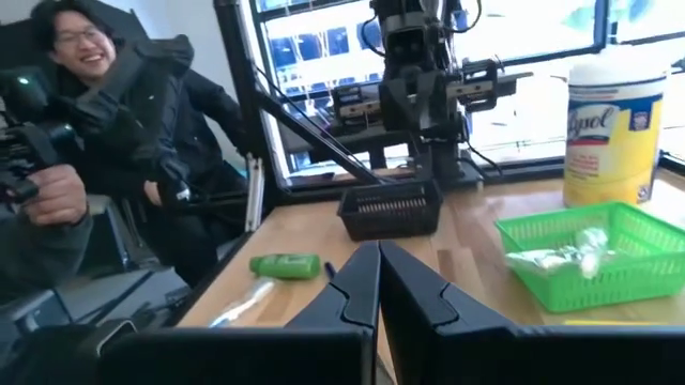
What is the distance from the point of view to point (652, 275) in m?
0.306

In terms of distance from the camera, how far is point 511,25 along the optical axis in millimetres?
3076

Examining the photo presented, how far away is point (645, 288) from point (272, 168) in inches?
23.41

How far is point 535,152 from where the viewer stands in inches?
27.95

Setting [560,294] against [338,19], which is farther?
[338,19]

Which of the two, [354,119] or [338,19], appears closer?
[354,119]

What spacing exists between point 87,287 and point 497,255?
2.661 metres

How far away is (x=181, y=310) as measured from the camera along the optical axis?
43.0 centimetres

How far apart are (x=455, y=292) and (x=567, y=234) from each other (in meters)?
0.403

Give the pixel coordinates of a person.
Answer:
(96,139)

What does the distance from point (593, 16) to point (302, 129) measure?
341.0 cm

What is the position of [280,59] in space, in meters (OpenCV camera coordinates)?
(-0.661, -1.302, 3.364)

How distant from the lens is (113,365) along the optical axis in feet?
0.114

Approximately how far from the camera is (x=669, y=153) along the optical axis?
597mm

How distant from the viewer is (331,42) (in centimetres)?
322.3

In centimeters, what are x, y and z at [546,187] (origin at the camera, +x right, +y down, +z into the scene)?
(34.5, -0.9, 60.1)

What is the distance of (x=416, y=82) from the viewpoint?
0.382 meters

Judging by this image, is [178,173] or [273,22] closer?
[178,173]
